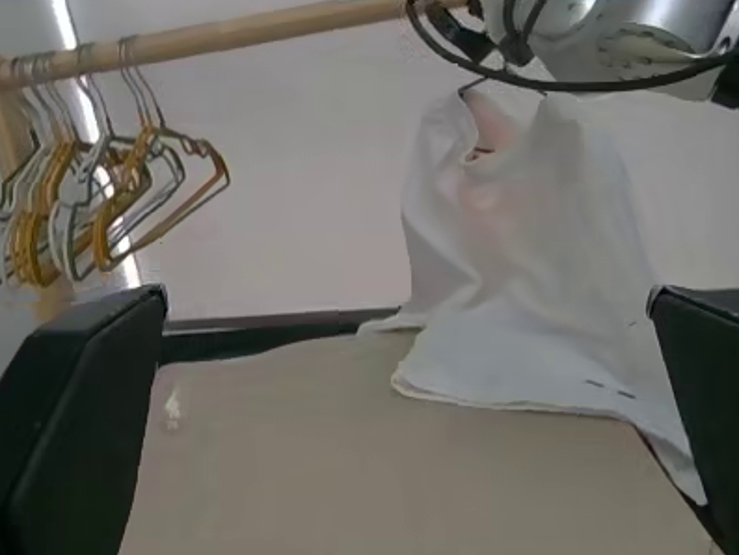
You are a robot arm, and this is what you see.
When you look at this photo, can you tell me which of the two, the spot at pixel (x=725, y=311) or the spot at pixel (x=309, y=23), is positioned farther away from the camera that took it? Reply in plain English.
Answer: The spot at pixel (x=309, y=23), it's more distant.
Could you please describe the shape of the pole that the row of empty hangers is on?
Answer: It is a long, straight, rounded rod.
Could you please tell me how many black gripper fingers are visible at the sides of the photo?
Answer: Two
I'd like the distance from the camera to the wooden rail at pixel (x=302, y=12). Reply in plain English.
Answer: I'd say 68.3 cm.
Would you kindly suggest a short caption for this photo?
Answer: Robot gripper facing a clothes rail and white garment
